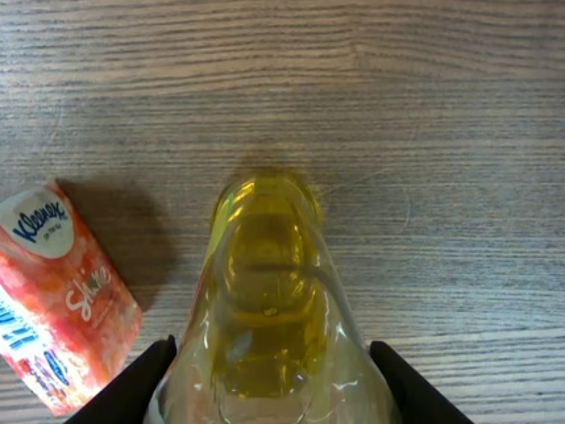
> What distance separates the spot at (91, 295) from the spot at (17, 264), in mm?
Estimated: 31 millimetres.
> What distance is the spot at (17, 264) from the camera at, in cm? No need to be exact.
I'd estimate 13 centimetres.
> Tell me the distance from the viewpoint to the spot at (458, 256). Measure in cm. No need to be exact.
19 centimetres or so.
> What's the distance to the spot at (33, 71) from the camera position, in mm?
Maybe 160 millimetres.
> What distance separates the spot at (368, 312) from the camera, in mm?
Roughly 202 millimetres from the viewpoint.
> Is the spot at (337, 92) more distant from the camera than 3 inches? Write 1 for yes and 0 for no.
1
